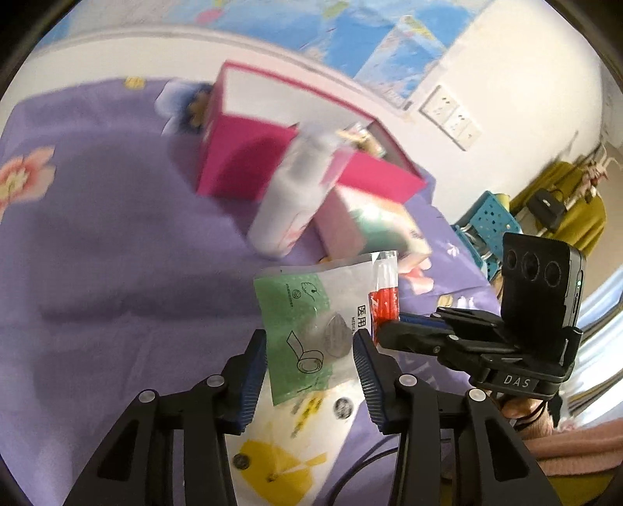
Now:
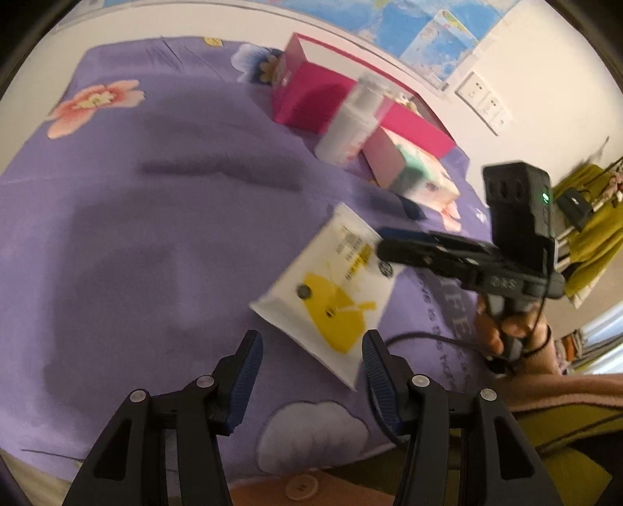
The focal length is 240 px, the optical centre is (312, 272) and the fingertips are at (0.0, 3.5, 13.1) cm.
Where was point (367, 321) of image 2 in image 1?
[316, 476]
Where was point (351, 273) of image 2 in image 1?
[297, 428]
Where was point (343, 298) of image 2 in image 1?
[287, 460]
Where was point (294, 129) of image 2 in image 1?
[222, 199]
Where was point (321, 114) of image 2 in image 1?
[255, 175]
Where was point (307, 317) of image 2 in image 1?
[245, 486]
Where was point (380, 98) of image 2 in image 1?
[327, 161]
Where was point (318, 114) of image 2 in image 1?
[251, 176]
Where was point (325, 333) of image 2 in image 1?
[267, 496]
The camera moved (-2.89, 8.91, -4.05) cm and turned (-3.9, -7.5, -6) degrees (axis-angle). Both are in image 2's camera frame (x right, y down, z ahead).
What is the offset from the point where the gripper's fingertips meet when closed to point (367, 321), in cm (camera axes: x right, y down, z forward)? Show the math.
Same point in image 1: (316, 476)
Lens distortion: too large to triangulate
Estimated depth ~ 16.6 cm
Right of the camera ~ 4.0 cm
Down from the camera ~ 3.5 cm
Offset = (right, down, depth) - fingertips = (4.0, 3.5, 16.6) - (0.0, 3.5, 13.1) = (4.0, 0.0, 3.5) cm
Between the fingers? no
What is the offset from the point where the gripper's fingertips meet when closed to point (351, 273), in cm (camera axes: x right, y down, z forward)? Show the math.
Same point in image 1: (297, 428)
Lens distortion: too large to triangulate
Estimated depth ~ 17.9 cm
Right of the camera = (x - centre x) * depth / focal length = (351 - 312) * 17.9 / 240 = 2.9 cm
Down from the camera = (y - centre y) * depth / focal length = (273 - 272) * 17.9 / 240 = 0.1 cm
Offset = (right, down, depth) - fingertips = (2.9, 0.1, 17.9) - (0.0, 3.5, 13.1) = (2.9, -3.4, 4.8) cm
Between the fingers? no
